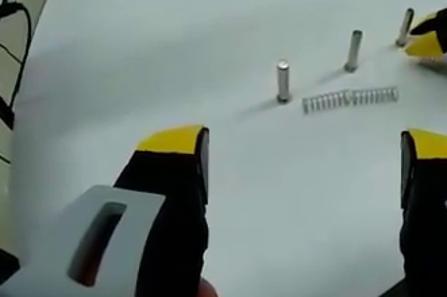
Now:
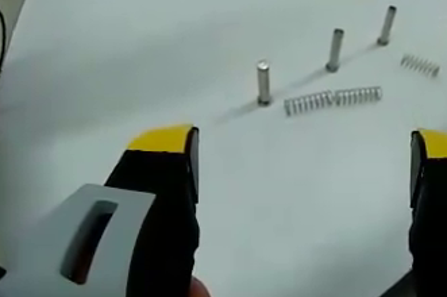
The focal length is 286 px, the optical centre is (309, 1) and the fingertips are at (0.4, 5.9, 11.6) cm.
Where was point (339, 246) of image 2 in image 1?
[347, 243]
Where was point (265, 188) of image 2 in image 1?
[280, 183]
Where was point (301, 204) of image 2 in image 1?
[314, 200]
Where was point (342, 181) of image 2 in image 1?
[355, 179]
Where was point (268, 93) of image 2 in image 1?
[287, 92]
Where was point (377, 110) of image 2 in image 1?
[393, 110]
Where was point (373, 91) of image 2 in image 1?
[389, 91]
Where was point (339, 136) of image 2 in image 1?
[355, 135]
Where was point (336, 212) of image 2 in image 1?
[347, 209]
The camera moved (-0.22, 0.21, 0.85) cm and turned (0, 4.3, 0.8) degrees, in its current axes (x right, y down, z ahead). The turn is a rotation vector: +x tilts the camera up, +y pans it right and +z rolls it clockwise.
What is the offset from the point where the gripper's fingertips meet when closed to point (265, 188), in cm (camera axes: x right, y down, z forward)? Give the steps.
Same point in image 1: (280, 183)
Lens distortion: too large to triangulate
Estimated depth ≈ 21.0 cm
Right of the camera ≈ -3.9 cm
Down from the camera ≈ 16.3 cm
Offset = (right, down, depth) − fingertips = (-3.9, 16.3, 21.0) − (0.4, 5.9, 11.6) = (-4.3, 10.4, 9.4) cm
Would closing now pinch that exact spot? no
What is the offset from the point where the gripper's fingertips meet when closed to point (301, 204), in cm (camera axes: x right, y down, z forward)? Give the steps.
Same point in image 1: (314, 200)
Lens distortion: too large to triangulate
Estimated depth ≈ 19.9 cm
Right of the camera ≈ -0.7 cm
Down from the camera ≈ 17.2 cm
Offset = (right, down, depth) − fingertips = (-0.7, 17.2, 19.9) − (0.4, 5.9, 11.6) = (-1.1, 11.3, 8.3) cm
Would closing now pinch that exact spot? no
